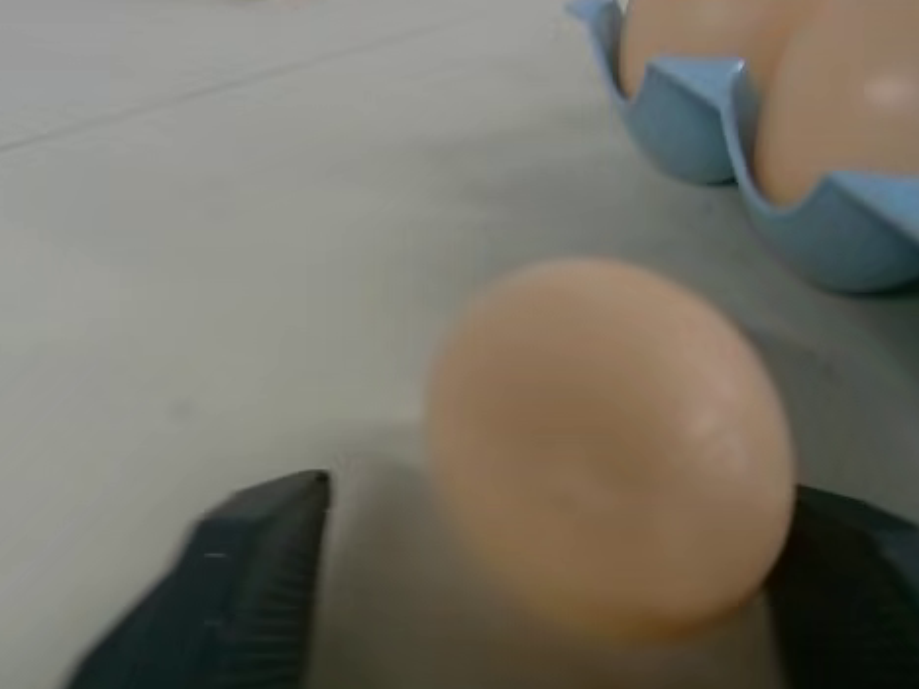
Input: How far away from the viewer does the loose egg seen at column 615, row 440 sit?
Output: About 7.9 cm.
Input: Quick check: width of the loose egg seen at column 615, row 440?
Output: About 3.9 cm.
